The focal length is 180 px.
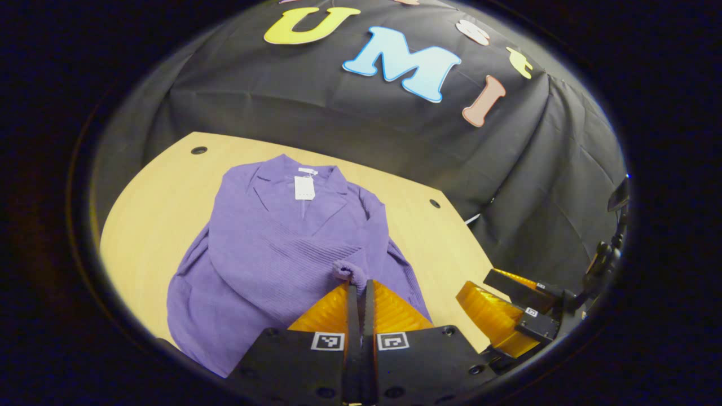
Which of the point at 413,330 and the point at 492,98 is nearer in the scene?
the point at 413,330

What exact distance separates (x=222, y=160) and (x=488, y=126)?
1.094 m

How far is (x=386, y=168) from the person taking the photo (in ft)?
2.515

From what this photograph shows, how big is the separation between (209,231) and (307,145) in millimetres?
560

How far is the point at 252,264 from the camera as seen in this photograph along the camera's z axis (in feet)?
0.609

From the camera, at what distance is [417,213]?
60.7 centimetres

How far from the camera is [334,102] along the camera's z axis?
1.825ft

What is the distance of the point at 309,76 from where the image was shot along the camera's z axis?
1.563 feet

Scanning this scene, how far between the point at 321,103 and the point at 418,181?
1.917ft

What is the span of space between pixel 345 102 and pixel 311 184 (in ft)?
1.253

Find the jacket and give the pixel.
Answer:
(271, 254)

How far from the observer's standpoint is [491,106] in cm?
54.8

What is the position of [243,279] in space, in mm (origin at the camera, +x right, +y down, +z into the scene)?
(-139, 98, 164)

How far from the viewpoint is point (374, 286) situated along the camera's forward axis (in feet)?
0.393

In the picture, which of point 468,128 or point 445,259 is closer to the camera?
point 445,259

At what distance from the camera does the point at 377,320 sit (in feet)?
0.248

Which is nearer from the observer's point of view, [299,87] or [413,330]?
[413,330]

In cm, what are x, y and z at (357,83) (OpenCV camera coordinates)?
(-1.2, -50.4, 50.4)
